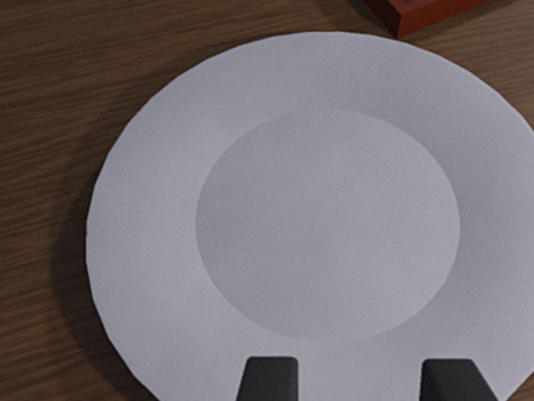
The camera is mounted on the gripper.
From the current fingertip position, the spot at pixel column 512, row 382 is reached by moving 8.3 cm to the right, 6.6 cm down and 10.3 cm forward.
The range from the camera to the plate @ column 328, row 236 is 26.4 cm.
